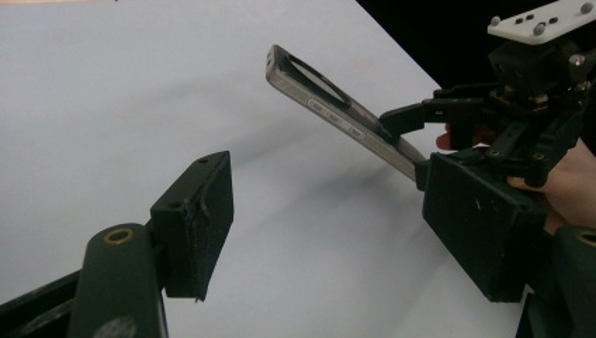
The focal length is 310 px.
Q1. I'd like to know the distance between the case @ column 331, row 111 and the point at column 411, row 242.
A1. 18.3 centimeters

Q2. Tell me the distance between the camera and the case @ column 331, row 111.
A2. 18.4 centimeters

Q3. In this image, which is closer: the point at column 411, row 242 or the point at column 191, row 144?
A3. the point at column 191, row 144

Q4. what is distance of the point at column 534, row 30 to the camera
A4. 19.5 centimeters

